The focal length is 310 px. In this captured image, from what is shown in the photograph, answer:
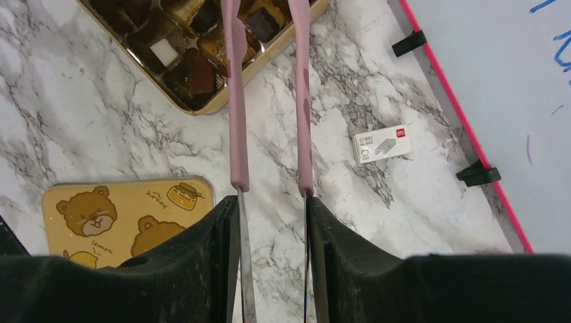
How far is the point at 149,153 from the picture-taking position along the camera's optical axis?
32.6cm

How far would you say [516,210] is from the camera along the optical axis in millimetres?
305

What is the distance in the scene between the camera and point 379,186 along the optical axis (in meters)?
0.334

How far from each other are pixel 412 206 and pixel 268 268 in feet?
0.573

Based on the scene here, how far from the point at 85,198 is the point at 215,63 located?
0.656 ft

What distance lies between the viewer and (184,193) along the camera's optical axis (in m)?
0.322

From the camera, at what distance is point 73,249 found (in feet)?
1.087

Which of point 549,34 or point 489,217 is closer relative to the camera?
point 549,34

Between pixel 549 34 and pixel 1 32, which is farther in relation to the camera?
pixel 1 32

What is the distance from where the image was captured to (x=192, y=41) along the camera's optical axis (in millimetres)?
277

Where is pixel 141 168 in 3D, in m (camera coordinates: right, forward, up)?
(-0.154, 0.328, -0.008)

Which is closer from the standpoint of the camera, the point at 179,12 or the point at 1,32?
the point at 179,12

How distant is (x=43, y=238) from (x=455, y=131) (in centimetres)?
46.7

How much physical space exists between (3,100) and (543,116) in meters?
0.514

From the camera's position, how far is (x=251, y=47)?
0.269 m

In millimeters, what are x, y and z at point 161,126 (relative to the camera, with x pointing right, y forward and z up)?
(-130, 321, 37)

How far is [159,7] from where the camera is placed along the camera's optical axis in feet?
0.867

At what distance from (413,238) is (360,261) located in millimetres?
309

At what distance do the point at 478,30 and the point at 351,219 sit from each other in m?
0.213

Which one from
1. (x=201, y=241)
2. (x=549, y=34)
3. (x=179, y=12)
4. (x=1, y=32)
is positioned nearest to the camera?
(x=201, y=241)

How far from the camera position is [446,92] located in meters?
0.300

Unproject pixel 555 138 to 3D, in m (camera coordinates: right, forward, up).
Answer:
(0.228, 0.257, 0.019)

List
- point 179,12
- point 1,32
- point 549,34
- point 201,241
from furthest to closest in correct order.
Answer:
point 1,32, point 179,12, point 549,34, point 201,241
